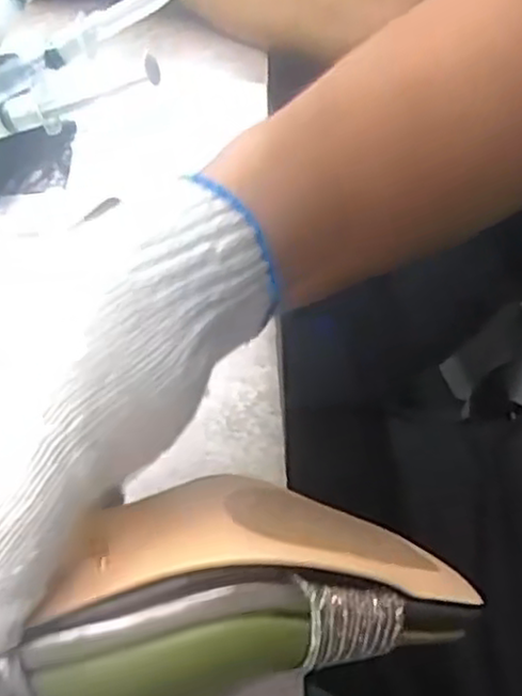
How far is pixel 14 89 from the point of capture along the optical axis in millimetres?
464

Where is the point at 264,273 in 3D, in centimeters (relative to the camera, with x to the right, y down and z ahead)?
(0.1, -2.1, 23.4)

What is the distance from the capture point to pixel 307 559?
0.633 feet

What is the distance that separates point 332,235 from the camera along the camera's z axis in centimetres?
26.9

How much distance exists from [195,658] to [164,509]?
51mm

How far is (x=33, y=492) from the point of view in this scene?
171mm

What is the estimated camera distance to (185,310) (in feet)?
0.686

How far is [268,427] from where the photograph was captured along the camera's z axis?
1.113 feet

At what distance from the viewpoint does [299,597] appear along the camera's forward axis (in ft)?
0.631

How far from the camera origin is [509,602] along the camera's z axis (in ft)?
1.333

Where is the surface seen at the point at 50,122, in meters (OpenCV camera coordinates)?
(-0.113, -0.117, 0.414)

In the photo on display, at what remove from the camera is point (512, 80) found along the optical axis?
31.5 centimetres

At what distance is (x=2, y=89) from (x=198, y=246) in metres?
0.308

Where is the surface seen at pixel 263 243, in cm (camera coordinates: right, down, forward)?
(0.0, -2.9, 23.0)
